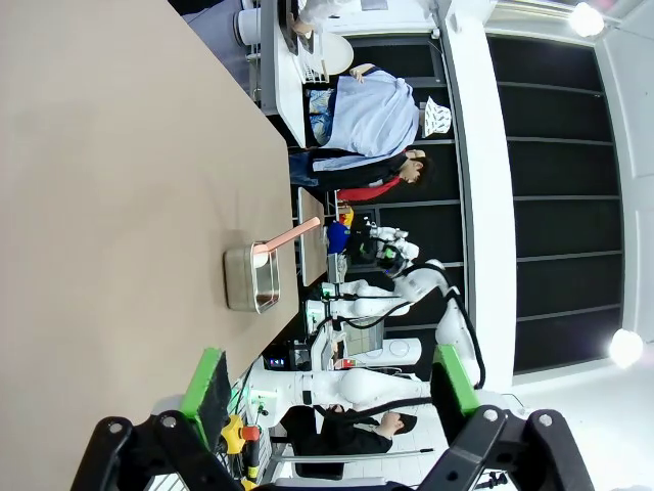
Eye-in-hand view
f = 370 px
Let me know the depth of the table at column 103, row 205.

12.3 in.

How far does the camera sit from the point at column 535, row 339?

173.3 in.

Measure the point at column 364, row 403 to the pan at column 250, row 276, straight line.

24.5 in.

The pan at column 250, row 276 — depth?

23.6 in.

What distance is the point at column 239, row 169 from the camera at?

28.9 in.

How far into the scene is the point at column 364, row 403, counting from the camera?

40.0 in.

